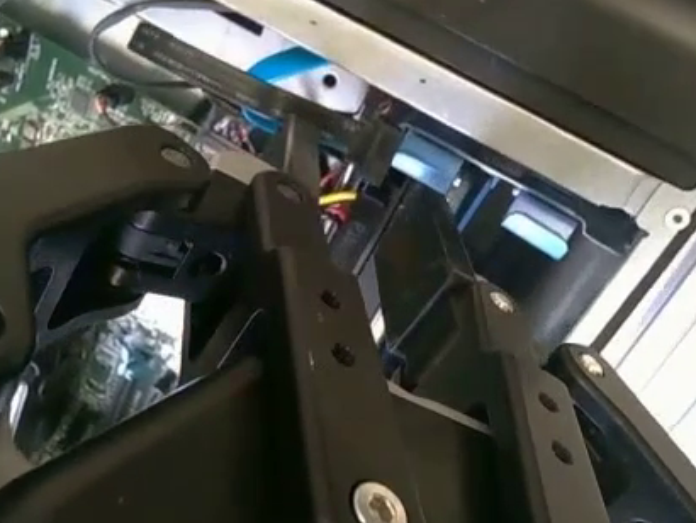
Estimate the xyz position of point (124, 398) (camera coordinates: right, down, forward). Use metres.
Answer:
(-0.138, 0.084, 0.419)

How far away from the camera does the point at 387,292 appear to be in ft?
0.459

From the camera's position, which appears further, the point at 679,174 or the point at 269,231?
the point at 679,174

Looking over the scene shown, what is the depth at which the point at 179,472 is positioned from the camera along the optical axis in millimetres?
68

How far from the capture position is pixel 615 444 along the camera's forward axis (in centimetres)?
10.6

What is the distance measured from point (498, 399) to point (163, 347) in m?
0.326

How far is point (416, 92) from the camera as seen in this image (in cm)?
14.8

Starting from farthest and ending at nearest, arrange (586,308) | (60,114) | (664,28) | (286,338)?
1. (60,114)
2. (586,308)
3. (664,28)
4. (286,338)

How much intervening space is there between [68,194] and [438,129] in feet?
0.322

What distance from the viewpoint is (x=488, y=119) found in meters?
0.145

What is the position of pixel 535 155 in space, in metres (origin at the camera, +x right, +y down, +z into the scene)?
(0.041, -0.023, 0.146)

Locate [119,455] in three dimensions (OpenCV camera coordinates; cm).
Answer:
(-2.2, 1.9, 6.6)

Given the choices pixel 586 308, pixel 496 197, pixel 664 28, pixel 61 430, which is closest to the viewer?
pixel 664 28

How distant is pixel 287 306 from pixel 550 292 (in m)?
0.143

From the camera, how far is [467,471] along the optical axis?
0.086 metres

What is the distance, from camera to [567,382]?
0.370 feet

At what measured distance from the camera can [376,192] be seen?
16.7cm

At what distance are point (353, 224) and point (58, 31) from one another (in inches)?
10.49

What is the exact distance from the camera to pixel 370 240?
0.169 metres

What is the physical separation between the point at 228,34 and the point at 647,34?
14.4 cm

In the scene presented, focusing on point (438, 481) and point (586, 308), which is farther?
point (586, 308)

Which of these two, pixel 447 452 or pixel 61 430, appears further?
pixel 61 430

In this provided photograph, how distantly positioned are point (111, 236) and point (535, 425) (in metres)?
0.066
